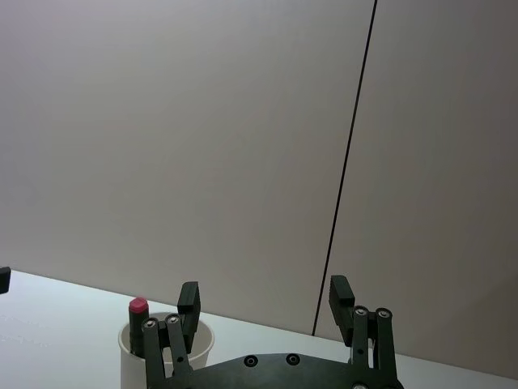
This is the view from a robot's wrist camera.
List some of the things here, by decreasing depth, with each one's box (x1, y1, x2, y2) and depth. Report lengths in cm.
- white cup: [118, 313, 214, 389]; 26.1 cm
- black marker with red cap: [129, 297, 149, 358]; 25.1 cm

